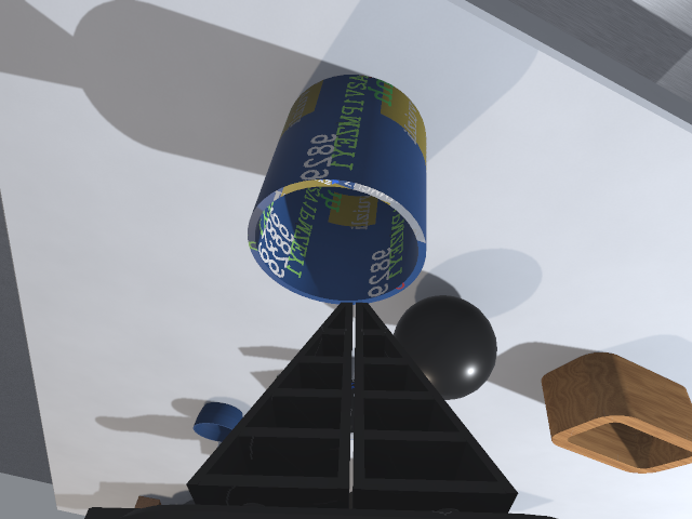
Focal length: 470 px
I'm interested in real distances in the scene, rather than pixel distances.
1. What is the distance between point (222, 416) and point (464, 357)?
approx. 25.1 centimeters
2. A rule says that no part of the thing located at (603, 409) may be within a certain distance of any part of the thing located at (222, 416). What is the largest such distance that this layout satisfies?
approx. 24.7 centimeters
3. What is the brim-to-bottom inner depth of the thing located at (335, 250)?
approx. 6.0 centimeters
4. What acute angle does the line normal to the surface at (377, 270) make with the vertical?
approx. 90°
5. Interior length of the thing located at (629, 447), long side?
approx. 7.1 centimeters
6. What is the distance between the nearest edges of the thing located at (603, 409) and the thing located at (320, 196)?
approx. 17.5 centimeters
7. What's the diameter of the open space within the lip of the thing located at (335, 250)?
approx. 5.4 centimeters
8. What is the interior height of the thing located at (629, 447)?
approx. 3.2 centimeters
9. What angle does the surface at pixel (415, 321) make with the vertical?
approx. 0°
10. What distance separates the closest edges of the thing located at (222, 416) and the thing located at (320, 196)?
approx. 26.2 centimeters
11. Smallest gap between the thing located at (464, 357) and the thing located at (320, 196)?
approx. 6.2 centimeters
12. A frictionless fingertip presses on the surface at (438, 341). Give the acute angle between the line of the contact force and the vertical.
approx. 63°
